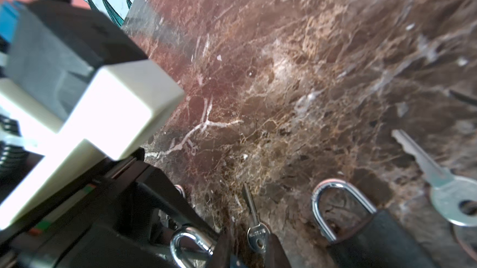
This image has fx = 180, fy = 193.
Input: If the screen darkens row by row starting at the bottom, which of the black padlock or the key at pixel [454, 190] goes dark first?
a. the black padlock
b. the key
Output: a
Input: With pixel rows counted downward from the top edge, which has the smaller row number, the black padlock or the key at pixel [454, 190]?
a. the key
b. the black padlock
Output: a
